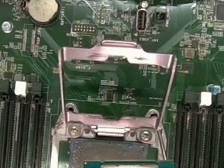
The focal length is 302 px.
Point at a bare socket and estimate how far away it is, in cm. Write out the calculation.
Pixel: (98, 150)
Edge pixels: (68, 161), (157, 158)
Size in the image = sqrt((157 - 68)^2 + (161 - 158)^2) = 89 px
Physical size: about 5.9 cm
Distance = focal length * physical size / size in the image = 302 * 5.9 / 89 = 20.0 cm
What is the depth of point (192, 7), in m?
0.207
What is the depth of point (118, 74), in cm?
20.5
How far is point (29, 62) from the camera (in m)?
0.204
